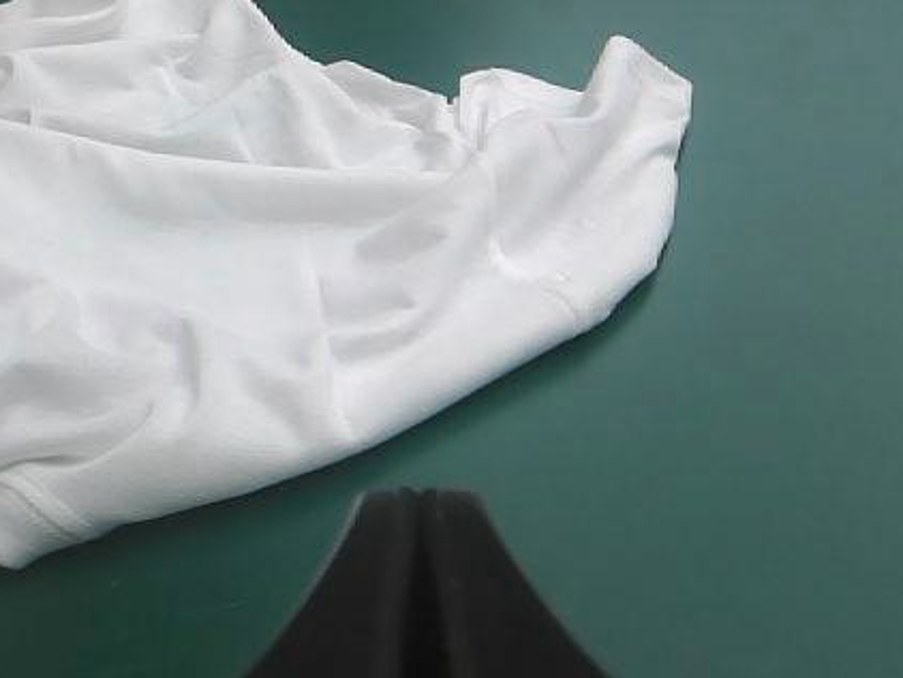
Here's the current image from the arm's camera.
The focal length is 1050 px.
1. L/R offset to the T-shirt at (133, 262) from the tips? Answer in a sentence.
The lateral move that lines the hand up with the T-shirt at (133, 262) is 0.111 m to the left.
2. In gripper-forward terms, how far away is the T-shirt at (133, 262) from the tips? Answer in a sentence.
The remaining forward travel before the fingers are even with the T-shirt at (133, 262) is 0.304 m.
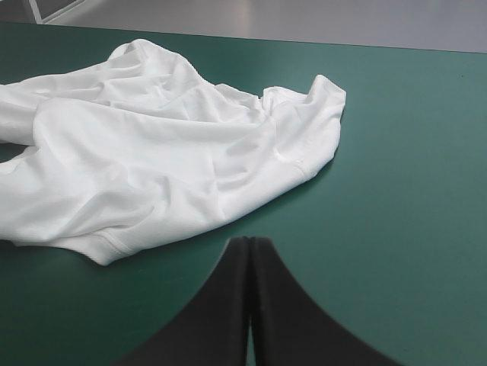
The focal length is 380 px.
3. L/R offset to the T-shirt at (146, 155) from the tips? Answer in a sentence.
The lateral move that lines the hand up with the T-shirt at (146, 155) is 0.109 m to the left.
4. In gripper-forward terms, how far away is the T-shirt at (146, 155) from the tips? Answer in a sentence.
The remaining forward travel before the fingers are even with the T-shirt at (146, 155) is 0.290 m.
